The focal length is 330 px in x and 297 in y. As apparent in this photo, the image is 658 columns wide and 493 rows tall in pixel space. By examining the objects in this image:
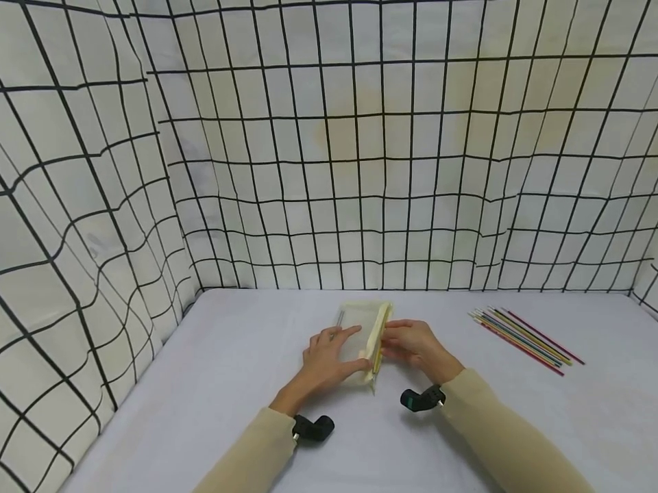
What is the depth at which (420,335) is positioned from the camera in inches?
20.75

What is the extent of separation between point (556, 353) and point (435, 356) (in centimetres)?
27.3

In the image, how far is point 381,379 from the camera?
1.856ft

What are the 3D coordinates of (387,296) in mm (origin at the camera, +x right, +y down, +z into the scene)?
(136, 129, 764)

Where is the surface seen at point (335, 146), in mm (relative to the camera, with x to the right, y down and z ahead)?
(13, -202, 608)

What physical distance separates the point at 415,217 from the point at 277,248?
306mm

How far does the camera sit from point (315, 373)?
507 millimetres

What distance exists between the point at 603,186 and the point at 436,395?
1.717 feet

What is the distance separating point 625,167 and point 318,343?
65.4 centimetres

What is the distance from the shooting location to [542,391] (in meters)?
0.522

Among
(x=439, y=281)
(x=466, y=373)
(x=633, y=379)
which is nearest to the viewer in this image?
(x=466, y=373)

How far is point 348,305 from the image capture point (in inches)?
28.88

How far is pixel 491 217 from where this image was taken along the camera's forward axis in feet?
2.092

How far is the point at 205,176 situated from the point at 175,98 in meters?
0.160

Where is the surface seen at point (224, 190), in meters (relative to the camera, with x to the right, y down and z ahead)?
(-0.210, -0.127, 0.704)

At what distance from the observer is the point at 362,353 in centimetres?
56.9

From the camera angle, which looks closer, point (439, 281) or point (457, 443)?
point (457, 443)

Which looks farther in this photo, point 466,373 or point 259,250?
point 259,250

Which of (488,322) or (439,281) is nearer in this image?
(488,322)

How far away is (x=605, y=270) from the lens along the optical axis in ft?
2.214

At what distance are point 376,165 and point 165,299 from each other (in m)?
0.487

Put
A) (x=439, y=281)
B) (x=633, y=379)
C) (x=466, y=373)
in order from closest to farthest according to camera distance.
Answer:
1. (x=466, y=373)
2. (x=633, y=379)
3. (x=439, y=281)

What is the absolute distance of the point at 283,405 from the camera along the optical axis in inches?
18.43
